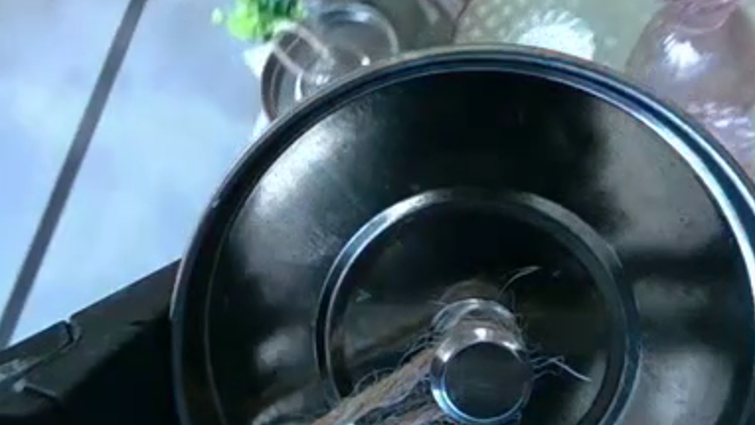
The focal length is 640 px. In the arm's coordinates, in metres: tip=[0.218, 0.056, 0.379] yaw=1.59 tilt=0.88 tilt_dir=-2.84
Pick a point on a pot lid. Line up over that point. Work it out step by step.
Pot lid: pixel (487, 331)
Where the gripper would land: (466, 287)
Error right in the image ~ 0.009 m
Error up in the image ~ -0.015 m
Image right, in the arm's axes = (cos(yaw), sin(yaw)) = (cos(1.59), sin(1.59)) = (-0.019, 1.000)
Image up, in the arm's axes = (-sin(yaw), cos(yaw)) = (-1.000, -0.019)
Move = error right * image right + error up * image up = 0.009 * (-0.019, 1.000) + (-0.015) * (-1.000, -0.019) = (0.015, 0.009) m
New position = tip + move = (0.218, 0.056) + (0.015, 0.009) = (0.233, 0.065) m
Distance to move = sqrt(0.015**2 + 0.009**2) = 0.017 m
Lined up before the move (within 0.02 m)? 0.017 < 0.02, so yes
